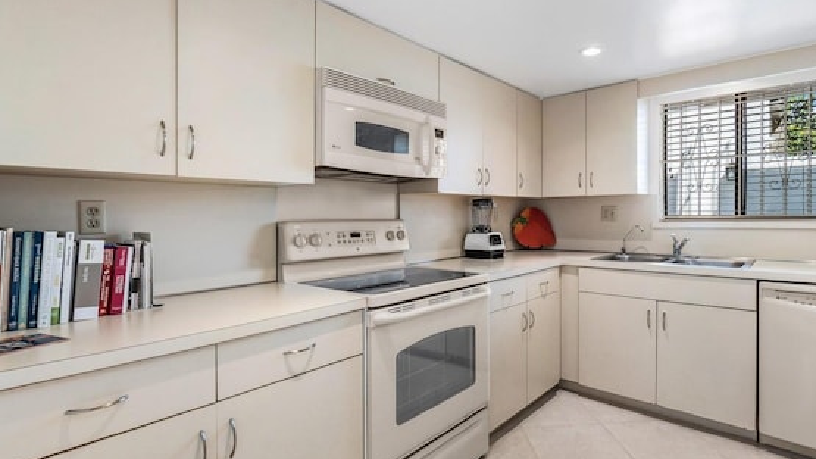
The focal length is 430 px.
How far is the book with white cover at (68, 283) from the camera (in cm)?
126.5
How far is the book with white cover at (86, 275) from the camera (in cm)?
130.5
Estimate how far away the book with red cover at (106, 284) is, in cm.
136.0
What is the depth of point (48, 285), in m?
1.22
